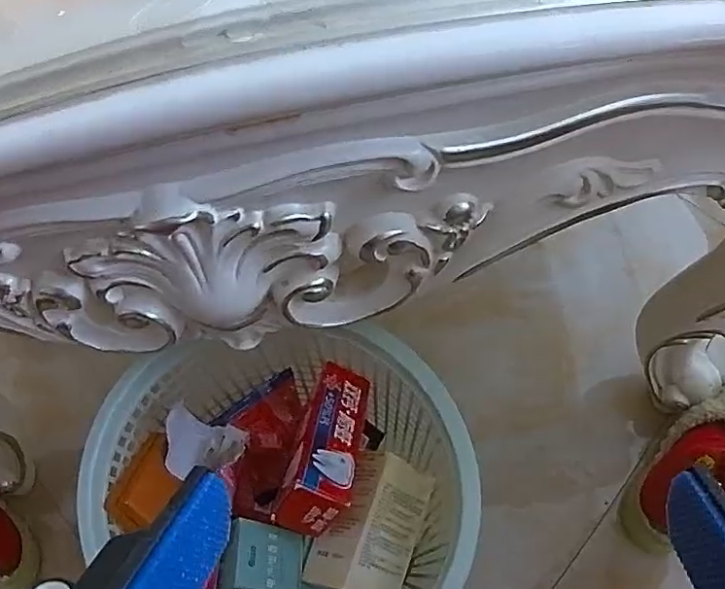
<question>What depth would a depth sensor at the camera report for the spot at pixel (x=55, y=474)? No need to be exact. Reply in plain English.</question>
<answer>The camera is 58 centimetres from the spot at pixel (x=55, y=474).</answer>
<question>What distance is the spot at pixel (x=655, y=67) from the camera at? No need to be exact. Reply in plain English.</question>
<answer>Looks like 20 centimetres.</answer>
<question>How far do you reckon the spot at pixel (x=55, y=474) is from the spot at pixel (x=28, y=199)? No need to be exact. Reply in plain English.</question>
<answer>Roughly 48 centimetres.</answer>
